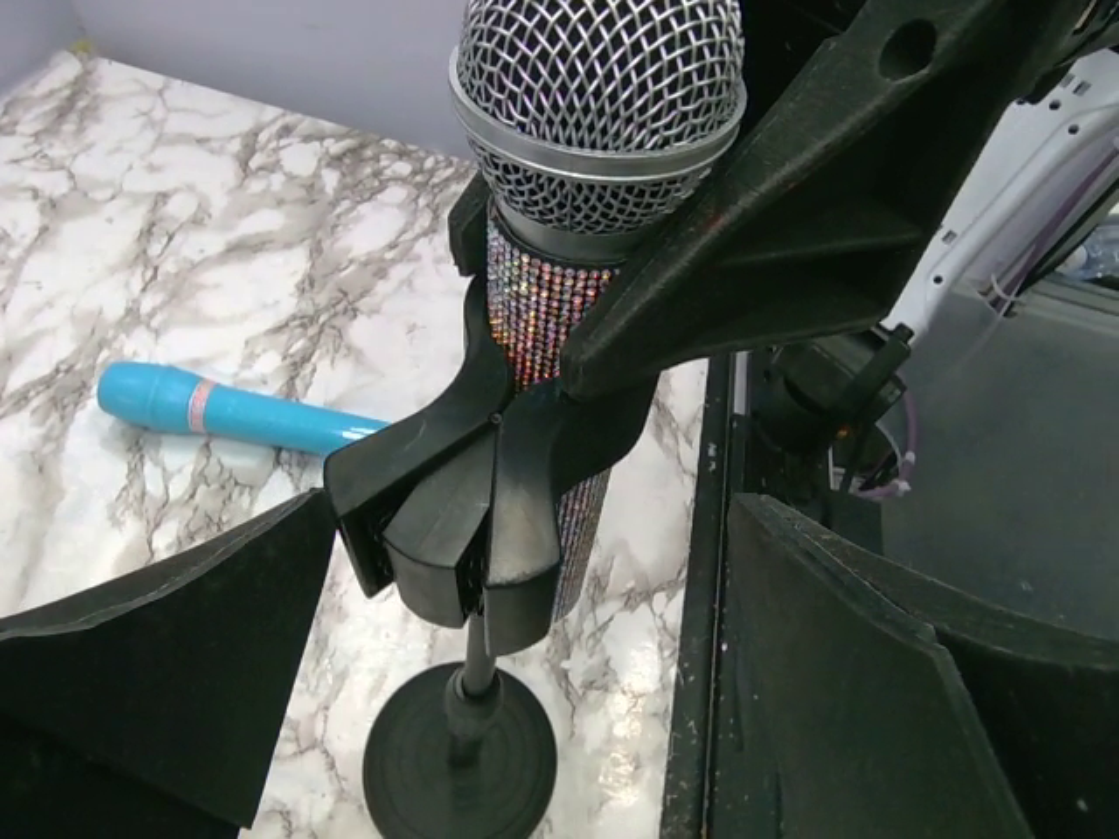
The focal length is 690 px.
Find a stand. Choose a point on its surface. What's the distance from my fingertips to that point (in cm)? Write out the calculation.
Where the fingertips would meet: pixel (534, 514), depth ≈ 14.9 cm
Stand: pixel (492, 768), depth ≈ 39.0 cm
Ahead = object depth - fingertip depth = 39.0 - 14.9 = 24.1 cm
Right of the fingertips ≈ -3.5 cm
Down from the fingertips ≈ 17.6 cm
Distance = √(ahead² + right² + down²) = √(24.1² + (-3.5)² + 17.6²) = 30.0 cm
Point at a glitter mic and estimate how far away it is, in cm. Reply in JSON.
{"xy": [597, 109], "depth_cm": 10.3}
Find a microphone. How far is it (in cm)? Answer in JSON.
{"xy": [158, 397], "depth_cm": 45.1}
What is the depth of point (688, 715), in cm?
43.5
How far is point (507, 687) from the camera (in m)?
0.418
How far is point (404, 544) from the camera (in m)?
0.127
